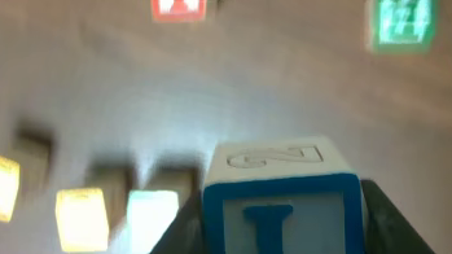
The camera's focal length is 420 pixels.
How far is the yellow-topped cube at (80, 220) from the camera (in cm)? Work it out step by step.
Actual size ≈ 3.0 cm
Edge pixels: (58, 222), (107, 218)
Size in the image = √((107 - 58)² + (222 - 218)²) = 49 px
Depth = focal length × actual size / size in the image = 420 × 3.0 / 49 = 25.7 cm
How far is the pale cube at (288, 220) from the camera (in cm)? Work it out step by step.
Actual size ≈ 3.0 cm
Edge pixels: (205, 223), (361, 218)
Size in the image = √((361 - 205)² + (223 - 218)²) = 156 px
Depth = focal length × actual size / size in the image = 420 × 3.0 / 156 = 8.1 cm
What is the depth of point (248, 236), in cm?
7.9
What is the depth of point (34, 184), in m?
0.269
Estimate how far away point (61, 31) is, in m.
0.267
